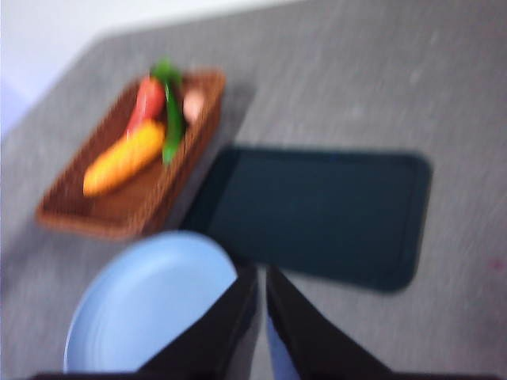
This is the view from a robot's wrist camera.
[request] distance from camera to the light-blue plate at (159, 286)?
[reply] 41.0 centimeters
[request] distance from camera to the wicker basket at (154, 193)?
[reply] 41.7 centimeters
[request] Which direction along the image's vertical axis must the gripper shift to point at the light-blue plate?
[reply] Down
[request] What's the sideways correction so the jaws line up with the light-blue plate?
[reply] Left by 11.5 centimeters
